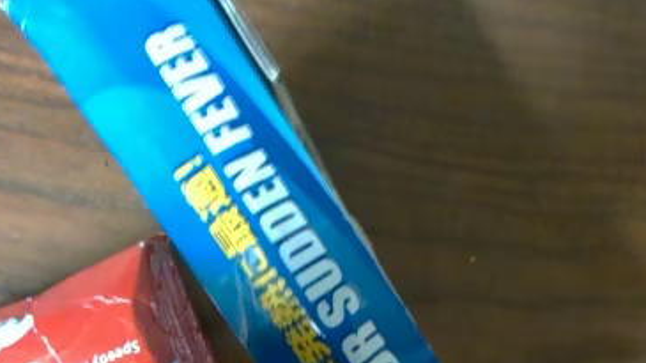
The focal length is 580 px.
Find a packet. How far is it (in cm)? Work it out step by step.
Pixel: (135, 29)
Endpoints: (226, 318), (356, 226)
Apparent size = √((356 − 226)² + (318 − 226)²) = 159 px
Physical size ≈ 2.1 cm
Depth = focal length × physical size / apparent size = 580 × 2.1 / 159 = 7.7 cm
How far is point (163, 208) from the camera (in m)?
0.075
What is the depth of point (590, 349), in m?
0.183
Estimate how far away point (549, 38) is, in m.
0.186
